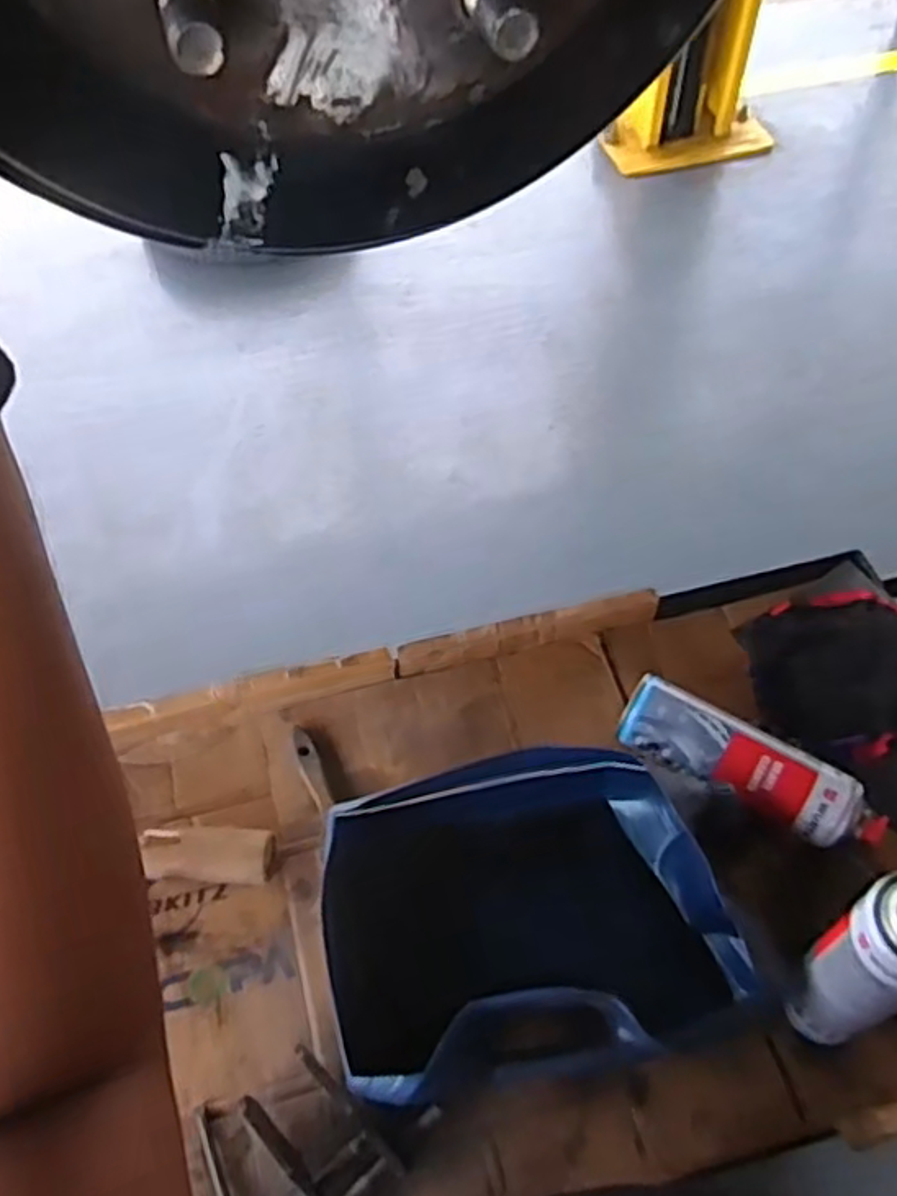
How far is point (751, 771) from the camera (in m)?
0.775
